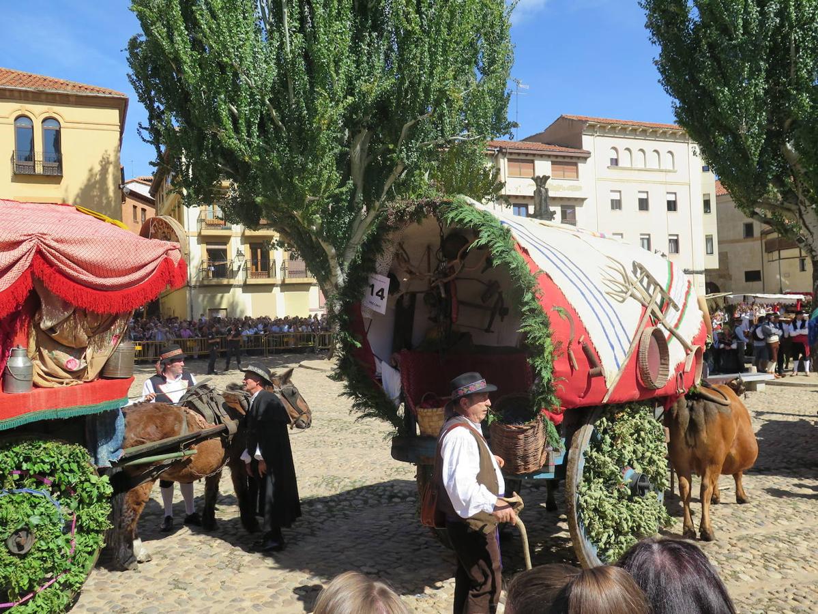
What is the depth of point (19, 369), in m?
4.859
